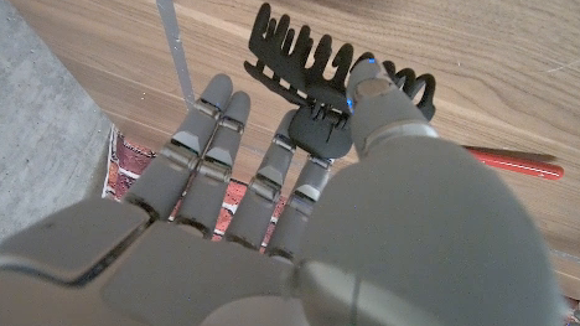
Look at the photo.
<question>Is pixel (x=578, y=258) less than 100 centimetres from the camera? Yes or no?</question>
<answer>yes</answer>
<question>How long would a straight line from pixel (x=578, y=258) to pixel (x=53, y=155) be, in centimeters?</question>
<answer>95.9 centimetres</answer>
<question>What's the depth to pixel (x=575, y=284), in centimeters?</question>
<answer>70.6 centimetres</answer>
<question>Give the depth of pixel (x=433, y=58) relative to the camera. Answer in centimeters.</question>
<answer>24.5 centimetres</answer>
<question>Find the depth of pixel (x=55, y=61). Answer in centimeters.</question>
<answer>39.6 centimetres</answer>
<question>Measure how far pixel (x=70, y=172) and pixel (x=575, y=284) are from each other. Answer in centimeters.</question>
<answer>112.8 centimetres</answer>
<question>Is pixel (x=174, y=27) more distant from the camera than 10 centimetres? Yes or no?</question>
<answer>yes</answer>
